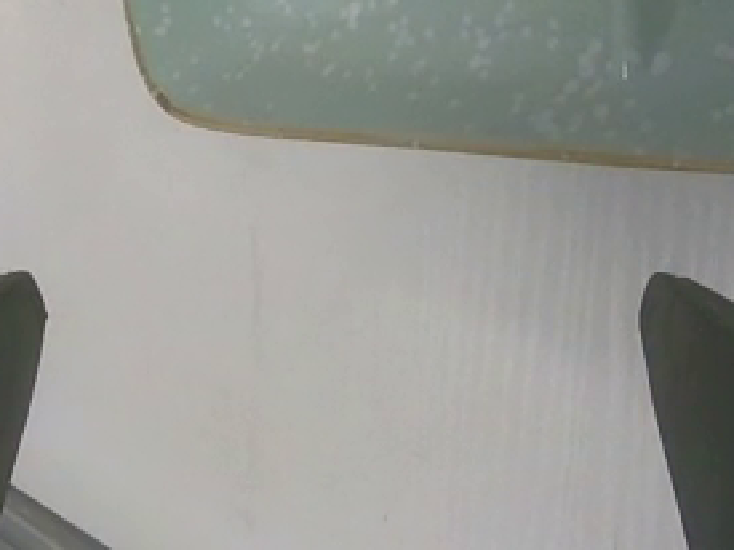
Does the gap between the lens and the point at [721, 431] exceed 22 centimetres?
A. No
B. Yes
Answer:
A
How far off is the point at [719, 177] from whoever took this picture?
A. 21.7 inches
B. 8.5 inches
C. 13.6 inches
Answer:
B
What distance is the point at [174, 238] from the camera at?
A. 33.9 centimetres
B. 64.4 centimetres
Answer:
A
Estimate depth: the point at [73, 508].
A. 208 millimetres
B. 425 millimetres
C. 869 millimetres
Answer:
B
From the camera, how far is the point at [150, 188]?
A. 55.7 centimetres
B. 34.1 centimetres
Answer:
B
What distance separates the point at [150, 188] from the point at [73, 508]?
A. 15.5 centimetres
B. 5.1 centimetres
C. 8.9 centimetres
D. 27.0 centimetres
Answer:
A
